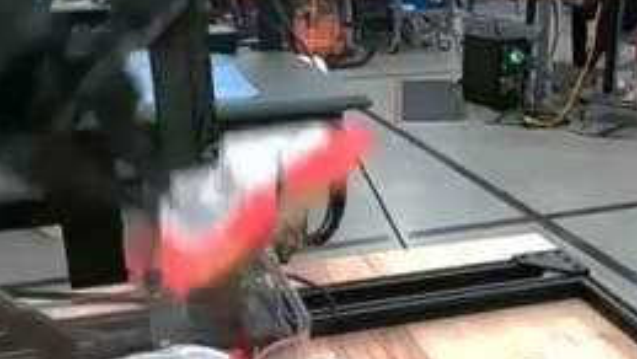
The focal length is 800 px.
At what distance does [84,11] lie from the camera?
0.41 metres

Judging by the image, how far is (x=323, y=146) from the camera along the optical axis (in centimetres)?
39.9

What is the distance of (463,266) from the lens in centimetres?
89.8

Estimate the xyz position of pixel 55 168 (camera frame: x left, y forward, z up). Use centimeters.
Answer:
(12.6, 39.0, 0.4)

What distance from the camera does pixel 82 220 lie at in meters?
1.15

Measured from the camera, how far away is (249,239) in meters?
0.38

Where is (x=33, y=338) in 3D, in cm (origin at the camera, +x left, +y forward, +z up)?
(25.6, 71.5, -14.4)

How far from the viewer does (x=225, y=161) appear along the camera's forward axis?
418 mm

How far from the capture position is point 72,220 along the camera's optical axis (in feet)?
3.75

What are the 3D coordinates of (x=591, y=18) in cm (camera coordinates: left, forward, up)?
(-192.6, 561.3, 112.2)

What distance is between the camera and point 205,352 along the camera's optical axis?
66.0 centimetres

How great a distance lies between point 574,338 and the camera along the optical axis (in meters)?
0.74

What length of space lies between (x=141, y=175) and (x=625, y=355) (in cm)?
50.7
